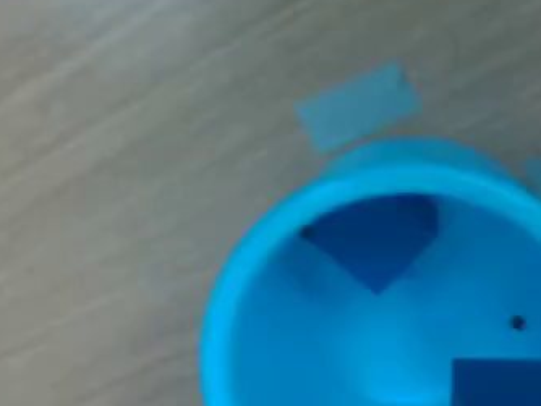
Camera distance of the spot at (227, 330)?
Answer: 22.9 cm
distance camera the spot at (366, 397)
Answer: 29.8 cm
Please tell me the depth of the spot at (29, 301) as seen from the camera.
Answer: 31.8 cm
